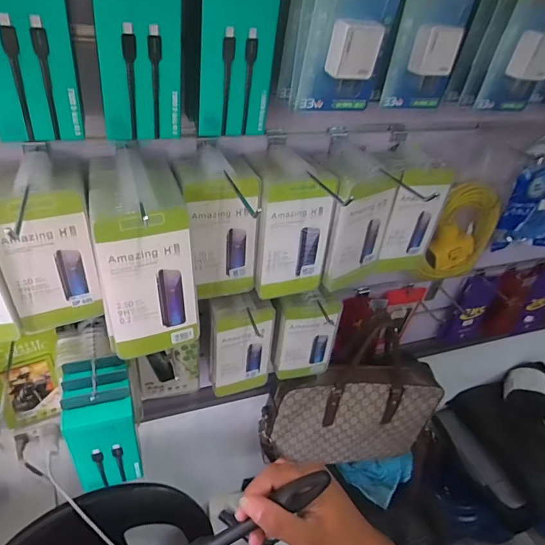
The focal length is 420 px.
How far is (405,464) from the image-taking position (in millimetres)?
1063

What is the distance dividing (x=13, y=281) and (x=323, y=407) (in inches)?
23.89

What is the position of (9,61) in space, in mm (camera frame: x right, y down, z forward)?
(-212, -171, 324)

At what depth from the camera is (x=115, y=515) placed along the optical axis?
2.349ft

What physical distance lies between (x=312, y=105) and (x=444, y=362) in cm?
111.7

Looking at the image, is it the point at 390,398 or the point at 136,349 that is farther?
the point at 390,398

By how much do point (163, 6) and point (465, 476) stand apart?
1.25 m

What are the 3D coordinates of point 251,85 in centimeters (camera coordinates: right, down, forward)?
(-2.1, -18.6, 40.6)

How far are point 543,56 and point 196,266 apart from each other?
1.447 ft

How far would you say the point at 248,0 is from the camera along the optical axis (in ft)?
1.17

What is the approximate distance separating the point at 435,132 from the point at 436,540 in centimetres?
96.1

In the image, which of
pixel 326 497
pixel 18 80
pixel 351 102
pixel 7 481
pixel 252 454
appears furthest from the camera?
pixel 252 454

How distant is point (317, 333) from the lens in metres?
0.66

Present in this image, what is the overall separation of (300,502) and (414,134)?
0.55 meters

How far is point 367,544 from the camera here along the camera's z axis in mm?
386

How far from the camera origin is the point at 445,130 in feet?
2.08

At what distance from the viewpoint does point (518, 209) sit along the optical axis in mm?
770

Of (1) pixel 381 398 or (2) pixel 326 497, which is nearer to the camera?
(2) pixel 326 497

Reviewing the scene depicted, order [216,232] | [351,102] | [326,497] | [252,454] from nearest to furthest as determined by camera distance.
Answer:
[326,497]
[351,102]
[216,232]
[252,454]

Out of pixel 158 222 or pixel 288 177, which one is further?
pixel 288 177

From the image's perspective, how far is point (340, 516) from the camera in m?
0.39

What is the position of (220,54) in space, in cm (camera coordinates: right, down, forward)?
(-4.8, -20.1, 37.7)

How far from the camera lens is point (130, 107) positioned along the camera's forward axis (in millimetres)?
379
